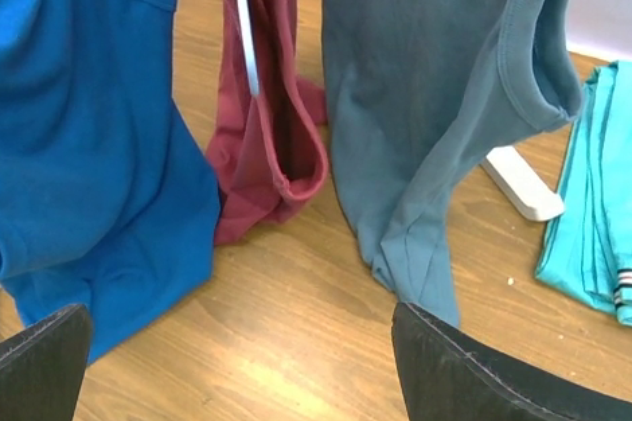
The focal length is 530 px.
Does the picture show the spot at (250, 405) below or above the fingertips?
below
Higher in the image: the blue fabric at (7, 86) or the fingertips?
the blue fabric at (7, 86)
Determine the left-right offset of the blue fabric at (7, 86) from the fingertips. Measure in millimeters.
155 mm to the left
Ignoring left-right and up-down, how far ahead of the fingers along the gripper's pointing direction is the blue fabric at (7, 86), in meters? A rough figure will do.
0.22 m
